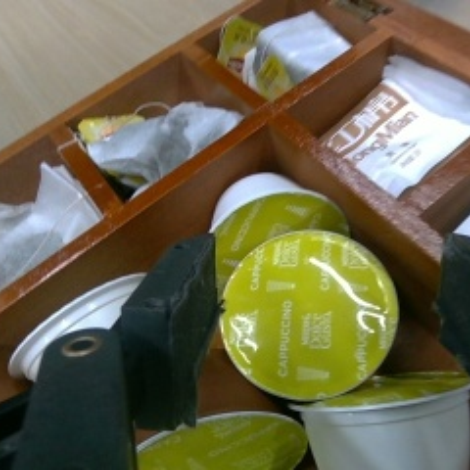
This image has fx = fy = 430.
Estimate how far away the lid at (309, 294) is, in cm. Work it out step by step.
Physical size ≈ 5.1 cm
Opposite edges: (309, 232), (309, 398)
Size in pixels = 398 − 232 = 166 px
Distance = focal length × physical size / size in pixels = 430 × 5.1 / 166 = 13.2 cm
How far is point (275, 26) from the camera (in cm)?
18.4
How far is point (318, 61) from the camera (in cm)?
17.1
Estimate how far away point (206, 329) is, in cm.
8.3
